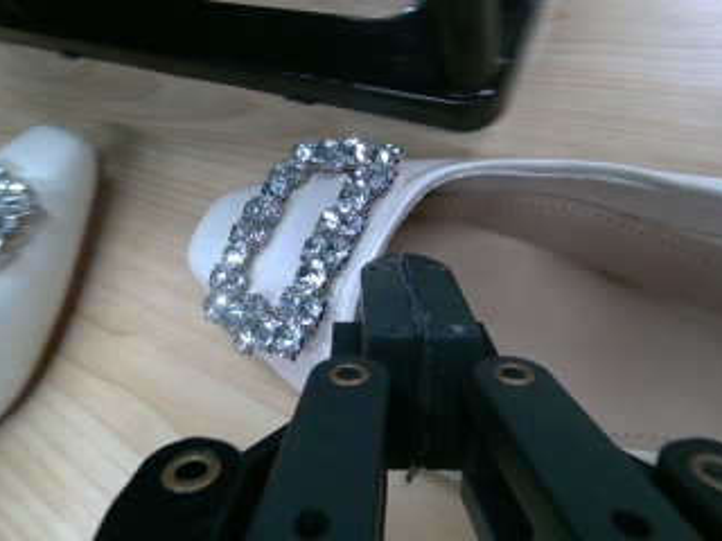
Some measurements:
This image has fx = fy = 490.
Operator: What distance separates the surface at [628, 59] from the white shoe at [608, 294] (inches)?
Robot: roughly 3 inches
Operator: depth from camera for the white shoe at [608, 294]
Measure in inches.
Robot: It's roughly 4 inches from the lens.
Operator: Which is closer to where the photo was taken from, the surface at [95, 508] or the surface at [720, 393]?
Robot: I'd say the surface at [720, 393].
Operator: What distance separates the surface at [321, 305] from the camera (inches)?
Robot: About 5 inches.
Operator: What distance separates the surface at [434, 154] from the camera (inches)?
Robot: Somewhere near 6 inches.
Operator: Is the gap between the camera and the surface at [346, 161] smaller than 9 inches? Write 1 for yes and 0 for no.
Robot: 1
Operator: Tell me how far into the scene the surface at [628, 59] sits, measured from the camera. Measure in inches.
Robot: About 6 inches.
